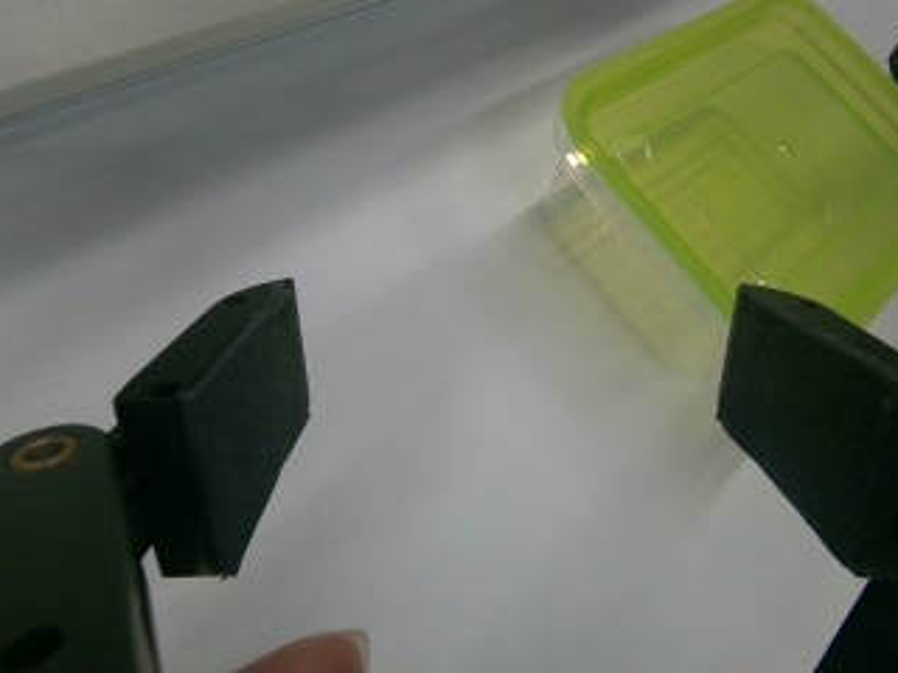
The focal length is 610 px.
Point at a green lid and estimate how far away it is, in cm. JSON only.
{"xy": [789, 175], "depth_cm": 21.5}
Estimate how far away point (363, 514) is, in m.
0.162
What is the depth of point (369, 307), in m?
0.187
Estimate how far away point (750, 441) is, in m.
0.100
